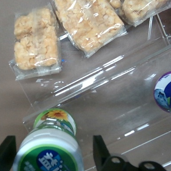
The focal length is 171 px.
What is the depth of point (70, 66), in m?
0.287
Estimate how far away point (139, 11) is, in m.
0.222
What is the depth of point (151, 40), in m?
0.278
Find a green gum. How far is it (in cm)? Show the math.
Location: (50, 152)
Edge pixels: (19, 148), (79, 148)
Size in pixels = 79 - 19 = 60 px
True size ≈ 4.6 cm
Distance = focal length · true size / size in pixels = 171 · 4.6 / 60 = 13.1 cm
